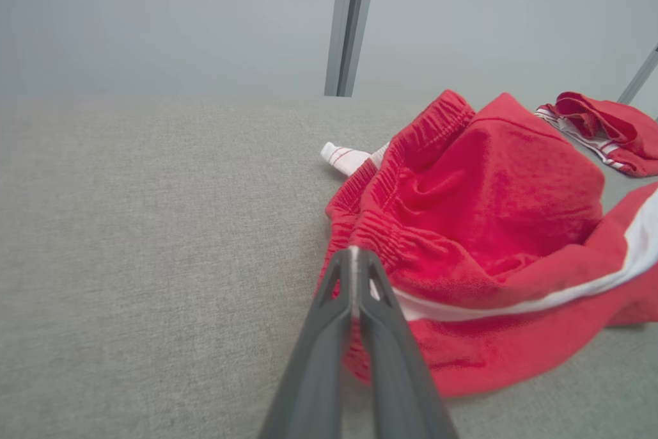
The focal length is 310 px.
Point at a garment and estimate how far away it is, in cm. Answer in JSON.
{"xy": [517, 271], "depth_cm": 13.5}
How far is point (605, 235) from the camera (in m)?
0.160
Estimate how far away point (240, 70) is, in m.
0.588
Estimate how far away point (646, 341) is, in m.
0.198
